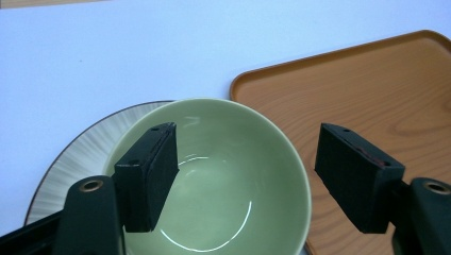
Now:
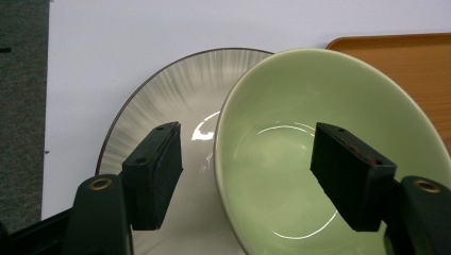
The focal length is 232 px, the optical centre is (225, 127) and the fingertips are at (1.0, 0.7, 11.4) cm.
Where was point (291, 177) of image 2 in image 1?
[205, 200]
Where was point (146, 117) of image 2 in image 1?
[71, 175]
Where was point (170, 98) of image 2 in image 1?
[94, 154]
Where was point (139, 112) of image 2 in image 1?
[64, 172]
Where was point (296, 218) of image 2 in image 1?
[211, 234]
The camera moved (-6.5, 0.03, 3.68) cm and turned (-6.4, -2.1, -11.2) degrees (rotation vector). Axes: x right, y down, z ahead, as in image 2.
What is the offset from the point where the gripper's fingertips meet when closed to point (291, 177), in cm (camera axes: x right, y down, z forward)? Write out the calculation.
Match in image 1: (205, 200)
Lens distortion: small
Without the rotation = (205, 200) rotated by (6.4, 2.1, 11.2) degrees = (203, 168)
Shift in x = 203 − 291 = -88 px
Pixels from centre = 203 − 225 = -22 px
Depth = (focal length × move right − pixels from centre × move ahead) / shift = (232 × (-6.5) − (-22) × 3.68) / (-88) = (-1508 − (-80.96)) / (-88) = -1427.04 / (-88) = 16.2 cm
Right of the camera = (x − centre x) × depth / focal length = (291 − 225) × 16.2 / 232 = 4.6 cm
Down from the camera = (y − centre y) × depth / focal length = (177 − 127) × 16.2 / 232 = 3.5 cm
Offset = (right, down, depth) − fingertips = (4.6, 3.5, 16.2) − (1.0, 0.7, 11.4) = (3.6, 2.8, 4.8) cm
Between the fingers? no
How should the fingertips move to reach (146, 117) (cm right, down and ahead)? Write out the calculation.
Match in image 1: (71, 175)
Lens distortion: small
Without the rotation = (71, 175) rotated by (6.4, 2.1, 11.2) degrees = (81, 119)
Shift in x = 81 − 146 = -65 px
Pixels from centre = 81 − 225 = -144 px
Depth = (focal length × move right − pixels from centre × move ahead) / shift = (232 × (-6.5) − (-144) × 3.68) / (-65) = (-1508 − (-529.92)) / (-65) = -978.08 / (-65) = 15.0 cm
Right of the camera = (x − centre x) × depth / focal length = (146 − 225) × 15.0 / 232 = -5.1 cm
Down from the camera = (y − centre y) × depth / focal length = (117 − 127) × 15.0 / 232 = -0.6 cm
Offset = (right, down, depth) − fingertips = (-5.1, -0.6, 15.0) − (1.0, 0.7, 11.4) = (-6.1, -1.3, 3.6) cm
Between the fingers? no
